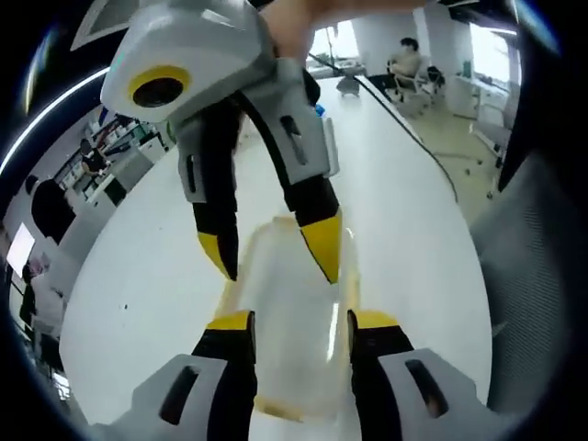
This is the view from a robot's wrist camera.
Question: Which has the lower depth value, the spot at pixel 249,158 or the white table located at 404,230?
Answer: white table located at 404,230

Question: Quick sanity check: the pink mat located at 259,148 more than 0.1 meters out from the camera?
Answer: Pink mat not found.

